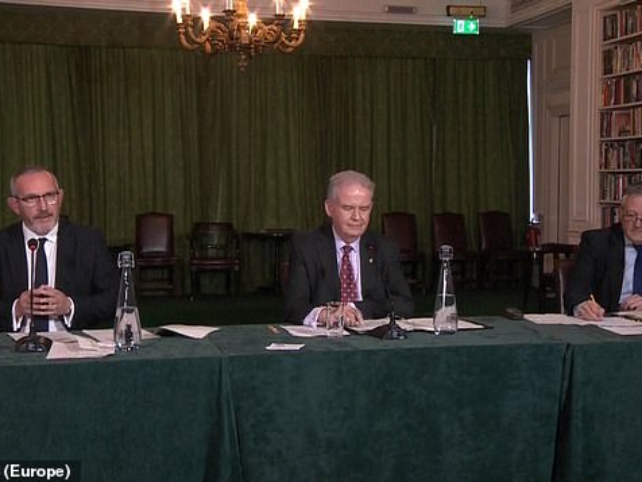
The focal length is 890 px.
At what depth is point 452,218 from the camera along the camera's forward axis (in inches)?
440

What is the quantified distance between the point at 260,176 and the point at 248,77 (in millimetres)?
1224

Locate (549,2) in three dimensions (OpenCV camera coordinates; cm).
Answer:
(252, -263, 978)

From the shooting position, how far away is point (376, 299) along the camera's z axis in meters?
4.29

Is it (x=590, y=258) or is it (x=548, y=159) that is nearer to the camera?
(x=590, y=258)

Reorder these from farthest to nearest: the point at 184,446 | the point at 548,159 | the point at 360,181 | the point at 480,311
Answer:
1. the point at 548,159
2. the point at 480,311
3. the point at 360,181
4. the point at 184,446

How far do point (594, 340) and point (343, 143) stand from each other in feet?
27.6

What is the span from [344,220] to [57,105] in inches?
288

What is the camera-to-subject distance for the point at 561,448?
316 cm

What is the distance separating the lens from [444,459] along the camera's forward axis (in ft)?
10.1

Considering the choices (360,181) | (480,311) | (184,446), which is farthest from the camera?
(480,311)

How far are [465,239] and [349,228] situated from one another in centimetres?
735

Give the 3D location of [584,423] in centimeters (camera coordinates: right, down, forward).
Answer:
(93, 64, 313)

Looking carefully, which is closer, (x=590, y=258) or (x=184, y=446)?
(x=184, y=446)

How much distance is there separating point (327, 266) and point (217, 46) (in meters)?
4.02

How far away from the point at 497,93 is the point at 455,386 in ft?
30.0

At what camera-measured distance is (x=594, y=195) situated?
9204 millimetres

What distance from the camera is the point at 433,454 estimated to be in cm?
307

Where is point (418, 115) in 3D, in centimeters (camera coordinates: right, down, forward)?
(127, -163, 1159)

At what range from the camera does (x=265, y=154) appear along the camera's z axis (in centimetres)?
1123

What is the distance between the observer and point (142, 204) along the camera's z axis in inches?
429

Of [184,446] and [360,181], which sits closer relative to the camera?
[184,446]

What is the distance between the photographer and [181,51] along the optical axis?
35.8 ft
